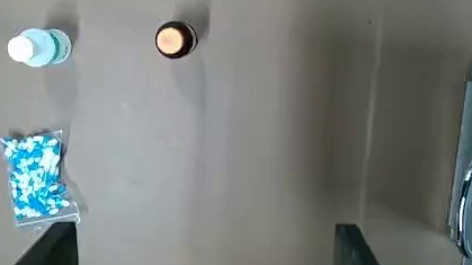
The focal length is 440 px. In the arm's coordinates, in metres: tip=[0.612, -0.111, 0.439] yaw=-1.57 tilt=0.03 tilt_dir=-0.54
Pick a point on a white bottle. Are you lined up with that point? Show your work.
White bottle: pixel (38, 47)
Where the gripper would land: (225, 93)
Offset right in the picture ≈ -0.216 m
Offset up in the picture ≈ 0.062 m
Picture right, in the arm's axes = (cos(yaw), sin(yaw)) = (cos(-1.57), sin(-1.57)) = (0.001, -1.000)
Picture up, in the arm's axes = (-sin(yaw), cos(yaw)) = (1.000, 0.001)
Move = offset right × picture right + offset up × picture up = -0.216 × (0.001, -1.000) + 0.062 × (1.000, 0.001) = (0.062, 0.216) m
Goal = tip + move = (0.612, -0.111) + (0.062, 0.216) = (0.674, 0.105) m
Length of the move = √(0.062² + 0.216²) = 0.225 m
Lined up (within 0.02 m)? 0.225 ≥ 0.02, so no
